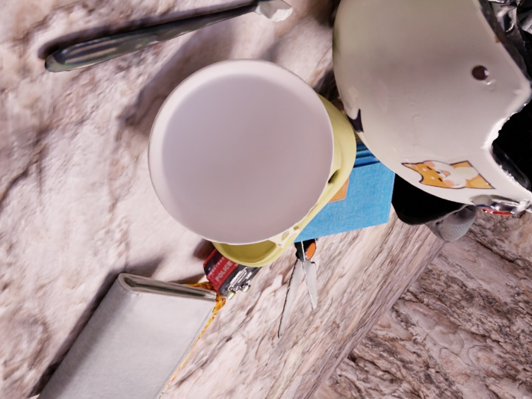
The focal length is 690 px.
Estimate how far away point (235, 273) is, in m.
0.663
